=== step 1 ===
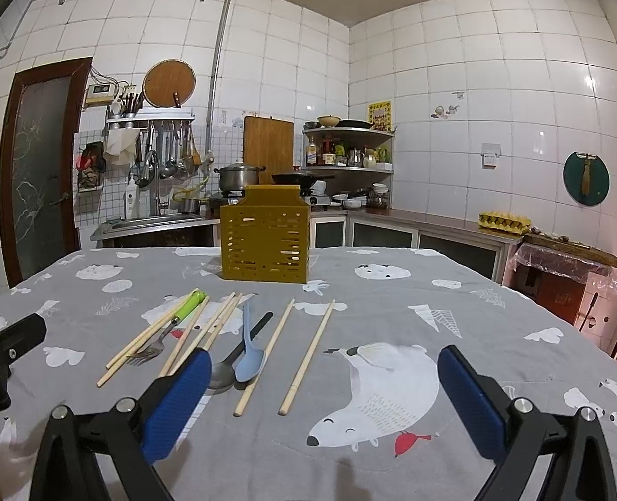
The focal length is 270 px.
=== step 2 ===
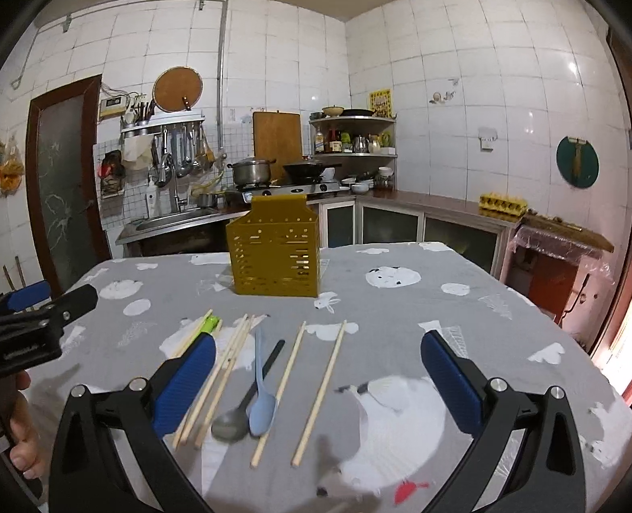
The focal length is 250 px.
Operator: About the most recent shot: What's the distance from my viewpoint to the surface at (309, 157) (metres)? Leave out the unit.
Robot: 2.09
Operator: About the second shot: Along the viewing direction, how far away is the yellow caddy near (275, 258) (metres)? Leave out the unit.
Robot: 0.41
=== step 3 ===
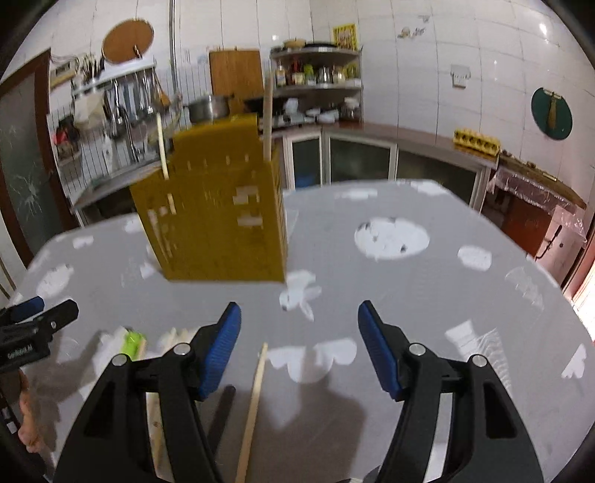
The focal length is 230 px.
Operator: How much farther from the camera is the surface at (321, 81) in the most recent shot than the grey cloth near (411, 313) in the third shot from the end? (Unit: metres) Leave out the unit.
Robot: 1.14
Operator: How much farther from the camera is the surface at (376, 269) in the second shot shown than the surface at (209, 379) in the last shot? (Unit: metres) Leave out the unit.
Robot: 0.45
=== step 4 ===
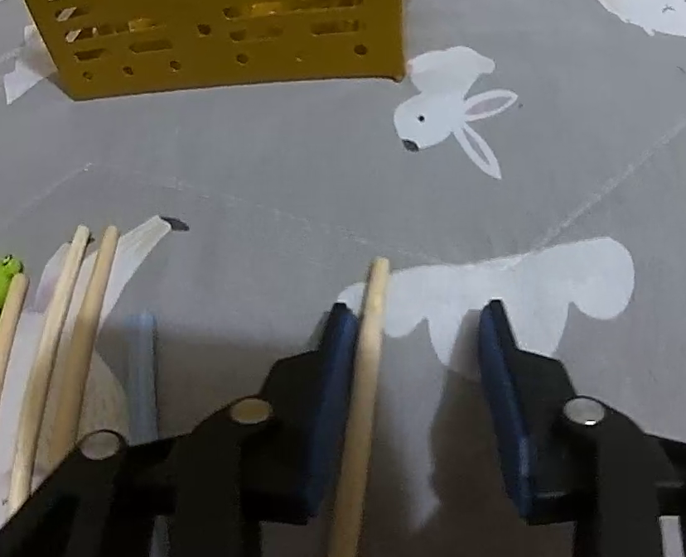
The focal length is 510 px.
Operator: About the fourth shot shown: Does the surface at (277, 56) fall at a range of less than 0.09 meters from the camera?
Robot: no
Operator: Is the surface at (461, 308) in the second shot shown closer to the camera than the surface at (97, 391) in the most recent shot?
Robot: no
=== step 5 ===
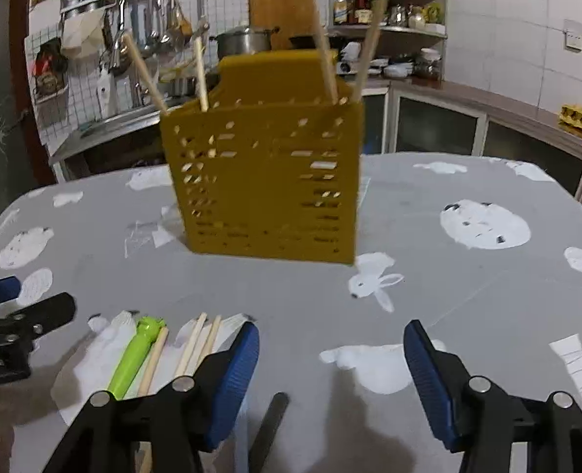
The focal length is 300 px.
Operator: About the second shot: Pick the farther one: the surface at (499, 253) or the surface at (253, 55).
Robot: surface at (253, 55)
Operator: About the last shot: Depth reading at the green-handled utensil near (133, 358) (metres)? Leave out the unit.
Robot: 0.18
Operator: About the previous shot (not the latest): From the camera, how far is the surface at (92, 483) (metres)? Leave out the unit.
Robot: 0.07
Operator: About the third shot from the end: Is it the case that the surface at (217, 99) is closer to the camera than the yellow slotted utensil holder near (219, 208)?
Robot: no
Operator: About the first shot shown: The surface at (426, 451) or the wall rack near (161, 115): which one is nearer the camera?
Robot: surface at (426, 451)
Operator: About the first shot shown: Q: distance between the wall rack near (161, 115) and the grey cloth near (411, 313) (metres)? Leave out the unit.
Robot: 1.78
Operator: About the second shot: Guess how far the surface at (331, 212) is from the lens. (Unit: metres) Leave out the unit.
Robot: 1.66
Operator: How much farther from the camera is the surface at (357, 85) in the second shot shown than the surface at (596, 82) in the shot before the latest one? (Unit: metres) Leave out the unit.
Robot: 1.90
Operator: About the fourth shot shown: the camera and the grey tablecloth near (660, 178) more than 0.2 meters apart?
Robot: no
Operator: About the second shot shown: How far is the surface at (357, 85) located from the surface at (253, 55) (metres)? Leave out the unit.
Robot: 1.09
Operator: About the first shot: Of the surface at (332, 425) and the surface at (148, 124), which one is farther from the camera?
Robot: surface at (148, 124)
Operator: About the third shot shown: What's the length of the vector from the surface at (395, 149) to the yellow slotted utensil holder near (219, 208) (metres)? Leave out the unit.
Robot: 1.18
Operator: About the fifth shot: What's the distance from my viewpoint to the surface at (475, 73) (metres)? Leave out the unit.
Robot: 1.38
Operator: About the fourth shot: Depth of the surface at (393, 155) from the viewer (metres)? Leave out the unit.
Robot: 0.16
